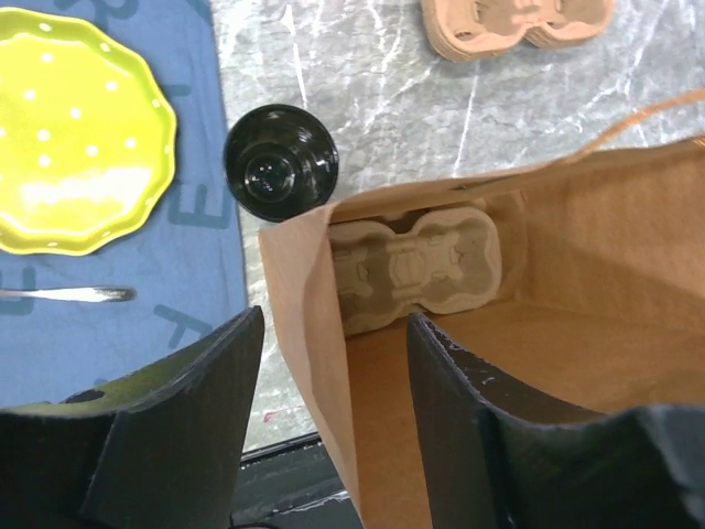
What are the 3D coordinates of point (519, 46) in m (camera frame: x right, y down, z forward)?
(0.194, -0.254, 0.492)

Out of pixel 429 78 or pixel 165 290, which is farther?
pixel 429 78

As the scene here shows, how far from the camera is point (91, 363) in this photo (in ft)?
1.255

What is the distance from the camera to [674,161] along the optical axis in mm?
279

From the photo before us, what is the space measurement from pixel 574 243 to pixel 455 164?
0.160 meters

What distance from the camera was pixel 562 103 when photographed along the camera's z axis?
0.515 m

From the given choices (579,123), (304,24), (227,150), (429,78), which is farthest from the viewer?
(579,123)

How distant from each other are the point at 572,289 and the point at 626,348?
11.3cm

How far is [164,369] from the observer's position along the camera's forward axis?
91mm

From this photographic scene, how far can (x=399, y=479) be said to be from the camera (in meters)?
0.182

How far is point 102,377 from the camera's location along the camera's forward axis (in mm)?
385

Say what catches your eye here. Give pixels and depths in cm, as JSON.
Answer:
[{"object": "black lidded coffee cup", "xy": [280, 163], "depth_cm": 40.9}, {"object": "moulded cup carrier", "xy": [413, 268], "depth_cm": 43.0}]

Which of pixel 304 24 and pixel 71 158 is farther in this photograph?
pixel 304 24

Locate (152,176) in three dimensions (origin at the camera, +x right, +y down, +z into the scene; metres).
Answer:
(-0.177, -0.080, 0.382)

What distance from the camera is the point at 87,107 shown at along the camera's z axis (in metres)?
0.365

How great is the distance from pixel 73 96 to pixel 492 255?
418 mm

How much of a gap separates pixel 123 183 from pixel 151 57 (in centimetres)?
11.5

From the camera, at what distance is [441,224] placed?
442mm
